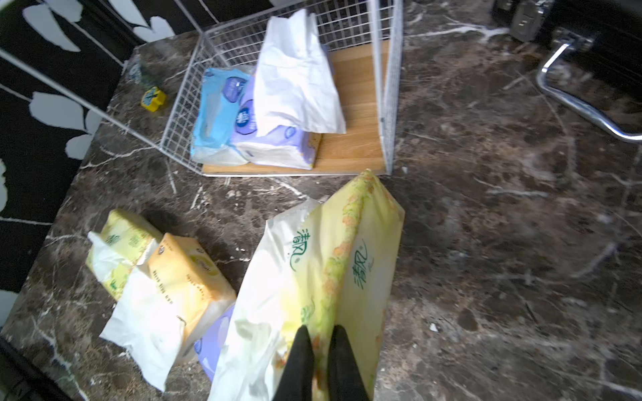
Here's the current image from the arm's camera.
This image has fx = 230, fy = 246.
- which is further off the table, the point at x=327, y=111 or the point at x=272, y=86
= point at x=272, y=86
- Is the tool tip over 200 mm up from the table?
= No
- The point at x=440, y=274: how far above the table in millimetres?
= 0
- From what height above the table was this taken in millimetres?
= 261
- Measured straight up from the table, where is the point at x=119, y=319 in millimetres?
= 58
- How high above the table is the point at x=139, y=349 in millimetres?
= 54
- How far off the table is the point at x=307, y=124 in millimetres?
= 72
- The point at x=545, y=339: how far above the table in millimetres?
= 0
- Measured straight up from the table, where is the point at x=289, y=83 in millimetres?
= 89
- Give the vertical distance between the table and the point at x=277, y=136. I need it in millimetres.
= 76
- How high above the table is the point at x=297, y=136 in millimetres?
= 71
